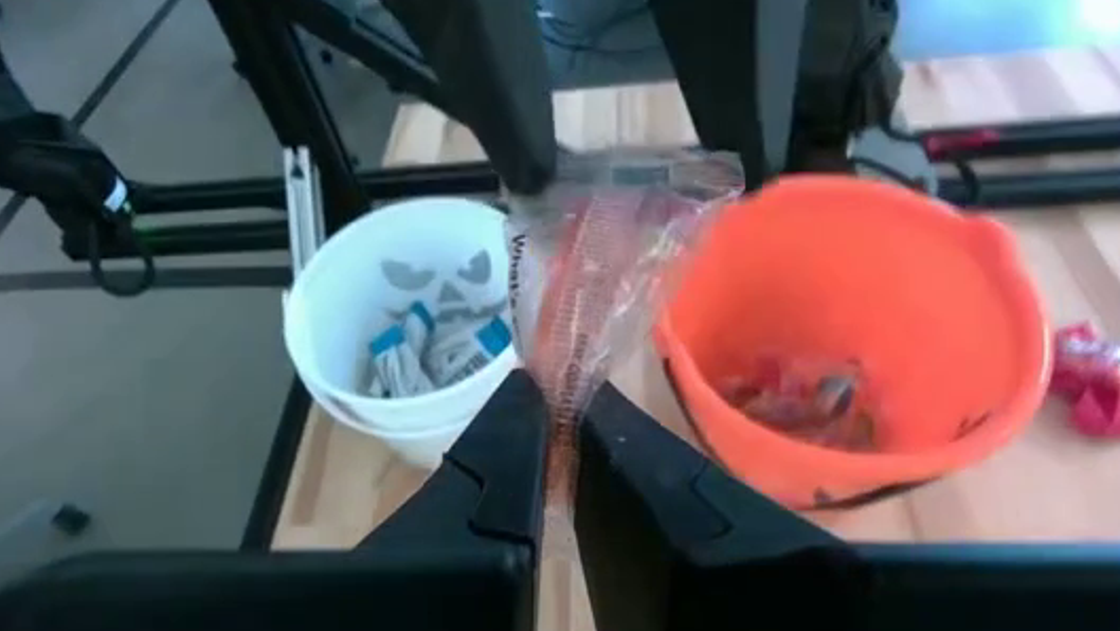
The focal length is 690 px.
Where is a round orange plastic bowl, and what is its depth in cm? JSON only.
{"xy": [854, 331], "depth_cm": 39.6}
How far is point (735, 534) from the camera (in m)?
0.060
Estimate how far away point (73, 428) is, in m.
1.581
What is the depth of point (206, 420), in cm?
154.0
